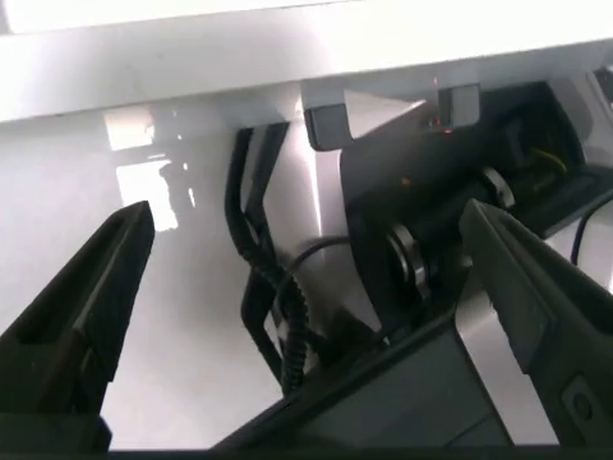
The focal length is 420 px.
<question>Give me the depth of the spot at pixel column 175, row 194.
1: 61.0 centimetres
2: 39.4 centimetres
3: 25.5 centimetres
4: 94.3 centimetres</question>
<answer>1</answer>
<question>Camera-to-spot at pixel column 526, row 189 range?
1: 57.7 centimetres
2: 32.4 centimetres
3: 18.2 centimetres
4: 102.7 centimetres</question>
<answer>1</answer>
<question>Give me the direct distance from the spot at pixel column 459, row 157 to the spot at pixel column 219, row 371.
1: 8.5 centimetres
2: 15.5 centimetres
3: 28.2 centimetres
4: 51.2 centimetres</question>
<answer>4</answer>
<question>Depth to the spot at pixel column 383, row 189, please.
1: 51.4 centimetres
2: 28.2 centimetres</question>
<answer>1</answer>
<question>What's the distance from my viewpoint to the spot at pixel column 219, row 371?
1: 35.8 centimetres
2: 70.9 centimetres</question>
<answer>2</answer>
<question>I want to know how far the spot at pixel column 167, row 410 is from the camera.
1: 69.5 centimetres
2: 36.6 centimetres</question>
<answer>1</answer>
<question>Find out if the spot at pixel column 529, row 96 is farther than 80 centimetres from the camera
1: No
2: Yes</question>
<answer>1</answer>
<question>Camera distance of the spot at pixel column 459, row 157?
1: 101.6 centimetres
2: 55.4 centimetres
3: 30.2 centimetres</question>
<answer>2</answer>
